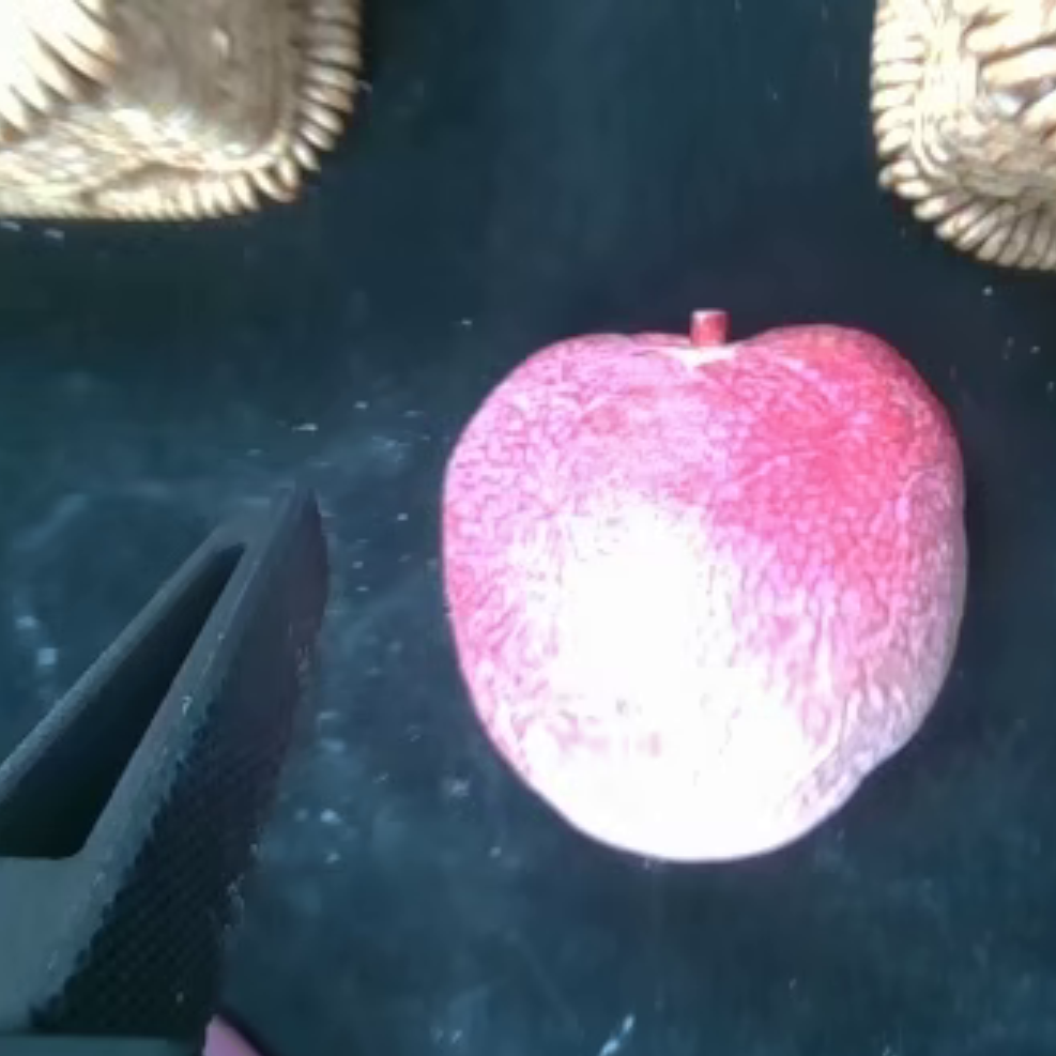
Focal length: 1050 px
### Width of the red apple near [704, 486] please. Use meters. A rough figure will do. Tell me briefly.
0.06 m or so.

